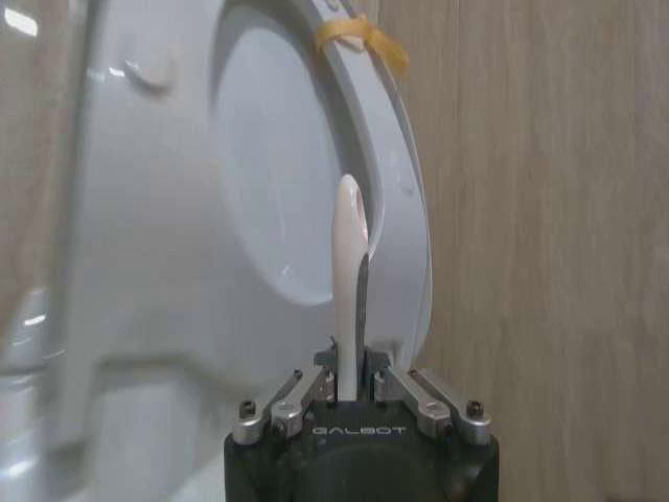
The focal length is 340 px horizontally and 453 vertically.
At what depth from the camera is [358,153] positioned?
1.377ft

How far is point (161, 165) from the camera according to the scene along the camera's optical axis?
0.241 metres

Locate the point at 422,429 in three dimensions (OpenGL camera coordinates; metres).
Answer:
(0.031, -0.047, -0.124)

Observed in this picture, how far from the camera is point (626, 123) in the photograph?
20.80 inches

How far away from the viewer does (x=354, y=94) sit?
0.422m

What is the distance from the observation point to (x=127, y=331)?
24.0 cm

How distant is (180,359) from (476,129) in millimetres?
654

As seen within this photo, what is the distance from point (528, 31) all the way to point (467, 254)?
0.339m

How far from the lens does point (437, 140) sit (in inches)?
30.38

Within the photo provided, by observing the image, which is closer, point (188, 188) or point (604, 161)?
point (188, 188)

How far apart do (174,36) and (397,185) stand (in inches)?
10.45

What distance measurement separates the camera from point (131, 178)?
22.8 centimetres

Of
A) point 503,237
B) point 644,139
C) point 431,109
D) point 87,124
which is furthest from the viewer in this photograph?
point 431,109

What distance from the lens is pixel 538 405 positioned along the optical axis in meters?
0.587

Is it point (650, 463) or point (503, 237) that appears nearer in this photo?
point (650, 463)

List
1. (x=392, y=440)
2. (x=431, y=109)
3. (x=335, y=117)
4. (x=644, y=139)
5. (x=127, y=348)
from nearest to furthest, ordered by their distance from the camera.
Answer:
(x=392, y=440), (x=127, y=348), (x=335, y=117), (x=644, y=139), (x=431, y=109)

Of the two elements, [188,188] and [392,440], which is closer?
[392,440]

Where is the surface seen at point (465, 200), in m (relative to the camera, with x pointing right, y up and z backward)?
(0.266, 0.089, -0.711)

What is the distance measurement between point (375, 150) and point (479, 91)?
418mm

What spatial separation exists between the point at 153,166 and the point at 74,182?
0.149 feet

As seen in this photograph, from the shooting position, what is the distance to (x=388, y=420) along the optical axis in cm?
12.9

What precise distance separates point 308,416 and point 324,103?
36.1cm

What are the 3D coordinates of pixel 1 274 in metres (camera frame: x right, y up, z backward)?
(-0.374, -0.014, -0.377)
